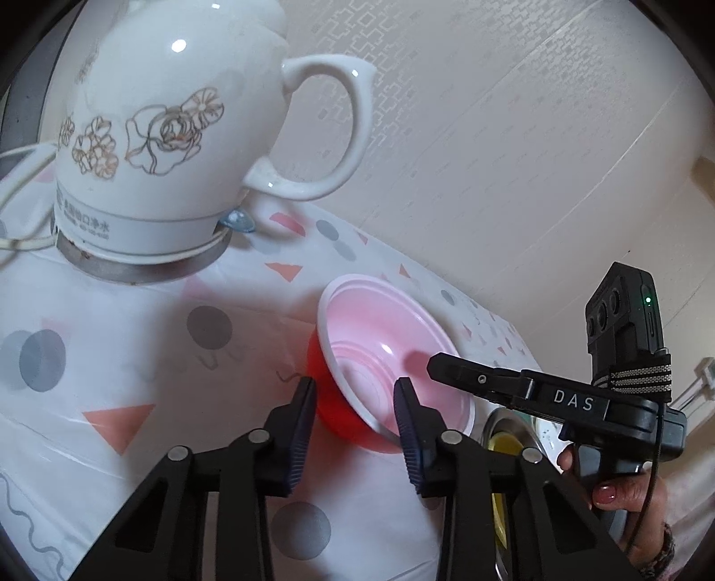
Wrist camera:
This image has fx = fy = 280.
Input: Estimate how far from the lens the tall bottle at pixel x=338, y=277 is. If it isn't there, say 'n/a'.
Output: n/a
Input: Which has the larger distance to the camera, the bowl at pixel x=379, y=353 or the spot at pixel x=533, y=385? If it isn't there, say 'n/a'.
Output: the bowl at pixel x=379, y=353
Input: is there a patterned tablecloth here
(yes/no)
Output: yes
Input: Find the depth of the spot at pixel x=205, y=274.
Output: 6.3 inches
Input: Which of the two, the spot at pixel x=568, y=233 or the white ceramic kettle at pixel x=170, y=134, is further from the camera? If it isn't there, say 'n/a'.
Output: the spot at pixel x=568, y=233
